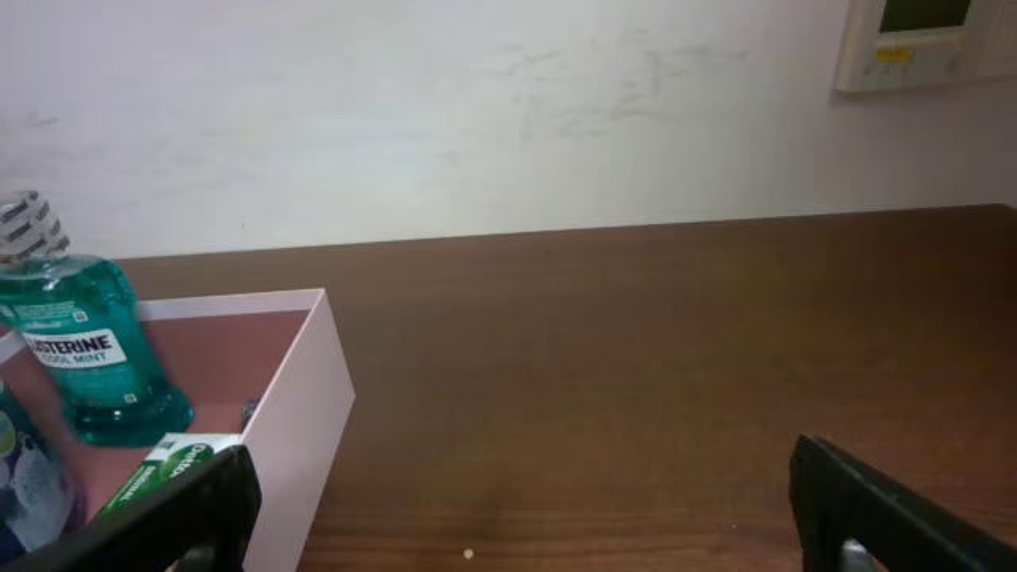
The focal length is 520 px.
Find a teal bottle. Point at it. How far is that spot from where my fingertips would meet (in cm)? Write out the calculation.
Where the fingertips would meet: at (502, 474), depth ≈ 9.5 cm
Teal bottle: at (69, 301), depth ≈ 29.0 cm
Forward = object depth - fingertip depth = 29.0 - 9.5 = 19.5 cm
Right of the fingertips ≈ -24.7 cm
Down from the fingertips ≈ -2.6 cm
Total distance = √(forward² + right² + down²) = √(19.5² + (-24.7)² + (-2.6)²) = 31.6 cm
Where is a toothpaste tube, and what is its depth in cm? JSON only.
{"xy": [185, 450], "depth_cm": 30.6}
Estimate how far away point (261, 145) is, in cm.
58.9
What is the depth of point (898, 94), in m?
0.551
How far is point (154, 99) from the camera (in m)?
0.566
